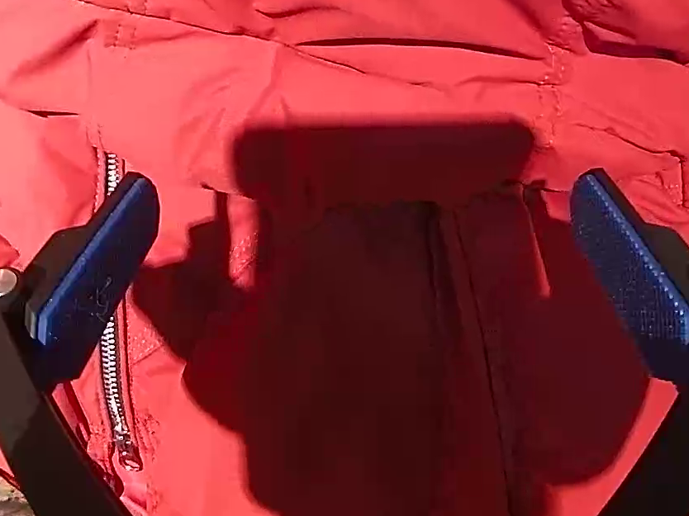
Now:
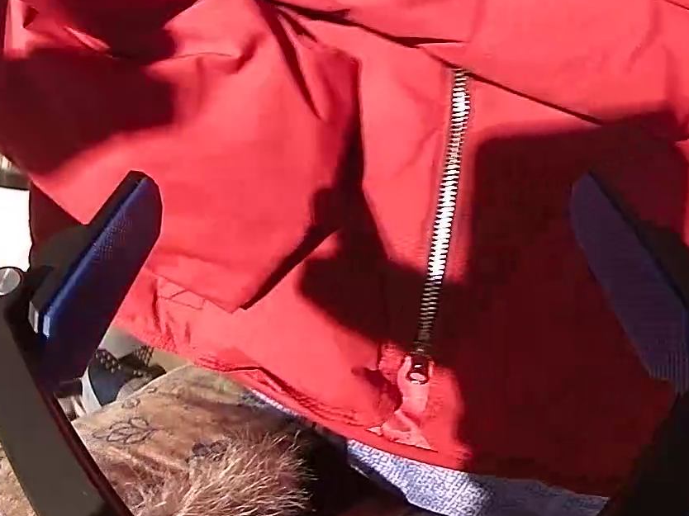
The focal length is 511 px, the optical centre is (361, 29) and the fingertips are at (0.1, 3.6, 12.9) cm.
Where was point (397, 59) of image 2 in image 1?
[43, 130]
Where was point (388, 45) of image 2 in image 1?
[29, 116]
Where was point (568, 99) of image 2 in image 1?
[185, 174]
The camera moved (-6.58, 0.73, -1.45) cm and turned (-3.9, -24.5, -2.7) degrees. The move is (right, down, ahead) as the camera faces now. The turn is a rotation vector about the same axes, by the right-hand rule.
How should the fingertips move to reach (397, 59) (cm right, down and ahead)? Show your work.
Match in image 1: (43, 130)
Lens distortion: too large to triangulate
Estimated depth ≈ 22.3 cm
Right of the camera = (x - centre x) × depth / focal length = (397 - 361) × 22.3 / 511 = 1.6 cm
Down from the camera = (y - centre y) × depth / focal length = (59 - 29) × 22.3 / 511 = 1.3 cm
From the fingertips = (right, down, depth) - fingertips = (1.6, 1.3, 22.3) - (0.1, 3.6, 12.9) = (1.5, -2.3, 9.4) cm
Is that point where the fingertips would close? no
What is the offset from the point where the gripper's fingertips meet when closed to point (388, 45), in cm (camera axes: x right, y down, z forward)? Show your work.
Match in image 1: (29, 116)
Lens distortion: too large to triangulate
Estimated depth ≈ 22.4 cm
Right of the camera = (x - centre x) × depth / focal length = (388 - 361) × 22.4 / 511 = 1.2 cm
Down from the camera = (y - centre y) × depth / focal length = (45 - 29) × 22.4 / 511 = 0.7 cm
From the fingertips = (right, down, depth) - fingertips = (1.2, 0.7, 22.4) - (0.1, 3.6, 12.9) = (1.1, -2.9, 9.5) cm
Is that point where the fingertips would close? no
